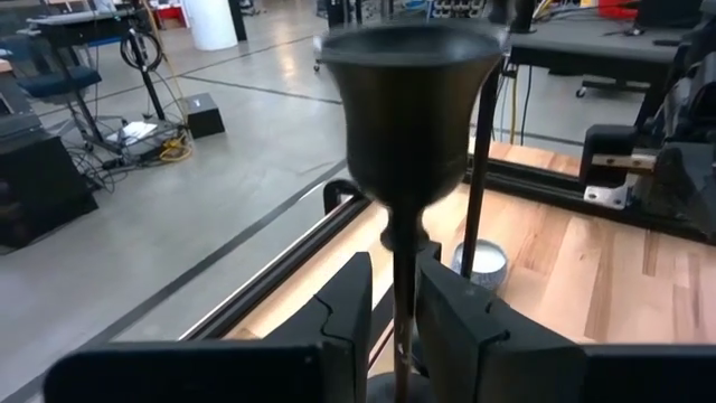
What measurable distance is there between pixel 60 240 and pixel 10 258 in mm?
220

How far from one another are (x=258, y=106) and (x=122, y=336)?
2.759 m

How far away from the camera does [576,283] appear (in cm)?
39.2

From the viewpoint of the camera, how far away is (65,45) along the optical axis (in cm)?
251.1

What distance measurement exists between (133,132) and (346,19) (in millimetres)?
2657

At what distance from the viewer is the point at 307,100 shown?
3850mm

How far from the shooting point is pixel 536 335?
6.1 cm

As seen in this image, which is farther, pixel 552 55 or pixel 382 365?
pixel 552 55

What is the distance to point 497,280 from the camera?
0.374 metres

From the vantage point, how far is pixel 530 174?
1.845 feet

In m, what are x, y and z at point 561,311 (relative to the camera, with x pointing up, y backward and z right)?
(-0.106, -0.360, 0.200)

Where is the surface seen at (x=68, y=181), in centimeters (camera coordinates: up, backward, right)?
(13.9, -210.4, -172.0)

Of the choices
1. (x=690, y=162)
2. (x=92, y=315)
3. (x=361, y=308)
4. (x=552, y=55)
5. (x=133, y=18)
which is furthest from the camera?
(x=133, y=18)

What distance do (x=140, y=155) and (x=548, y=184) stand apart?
3023 mm

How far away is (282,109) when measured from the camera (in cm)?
365.7

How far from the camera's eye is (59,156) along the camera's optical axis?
203.6 cm

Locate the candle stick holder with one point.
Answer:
[405, 168]

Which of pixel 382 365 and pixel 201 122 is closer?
pixel 382 365
